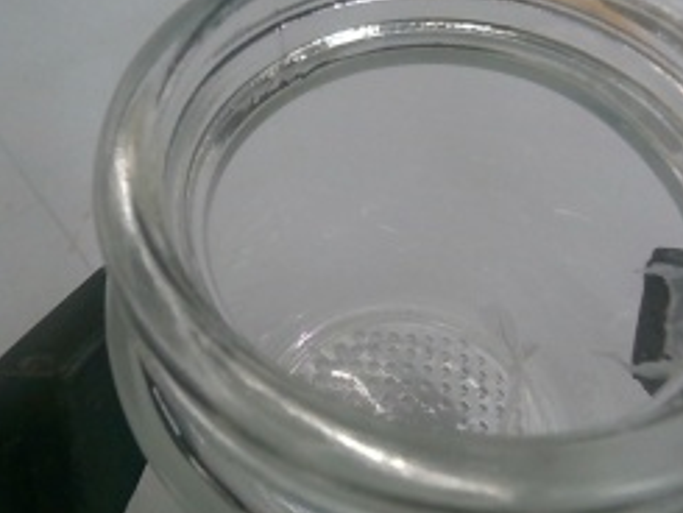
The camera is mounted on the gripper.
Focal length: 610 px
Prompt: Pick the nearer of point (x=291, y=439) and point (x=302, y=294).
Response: point (x=291, y=439)

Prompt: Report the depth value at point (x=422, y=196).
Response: 229 mm

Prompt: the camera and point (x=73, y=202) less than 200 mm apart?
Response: no

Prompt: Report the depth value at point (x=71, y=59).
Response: 304 mm

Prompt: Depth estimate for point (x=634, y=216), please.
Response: 220 mm

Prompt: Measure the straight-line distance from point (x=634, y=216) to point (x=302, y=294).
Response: 126 mm

